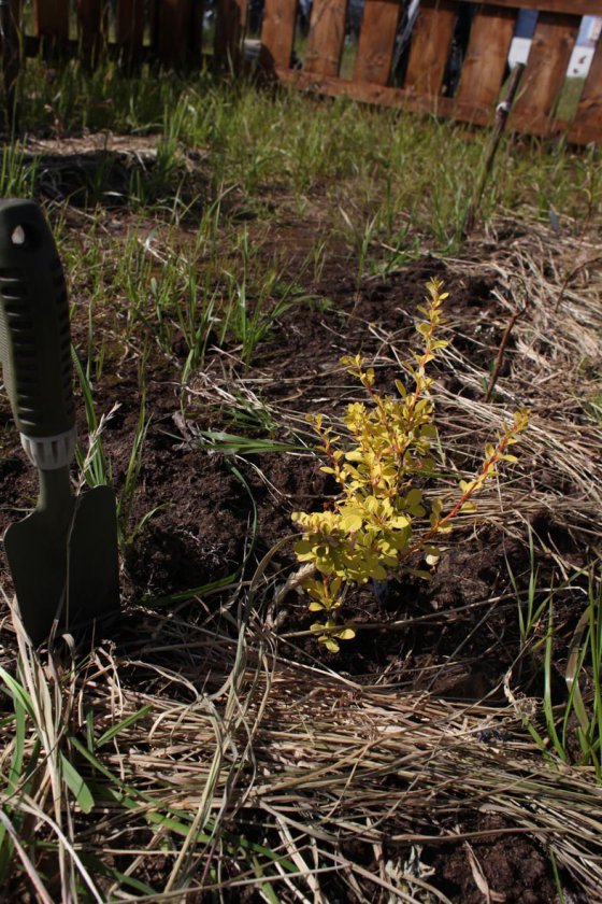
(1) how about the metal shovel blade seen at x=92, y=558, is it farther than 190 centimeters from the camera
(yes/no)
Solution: No
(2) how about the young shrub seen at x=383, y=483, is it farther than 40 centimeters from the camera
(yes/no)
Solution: Yes
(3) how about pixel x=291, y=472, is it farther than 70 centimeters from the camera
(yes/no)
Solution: Yes
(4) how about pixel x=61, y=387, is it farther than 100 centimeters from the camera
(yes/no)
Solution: No
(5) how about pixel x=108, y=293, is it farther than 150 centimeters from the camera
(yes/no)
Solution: No
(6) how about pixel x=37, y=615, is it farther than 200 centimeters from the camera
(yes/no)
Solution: No
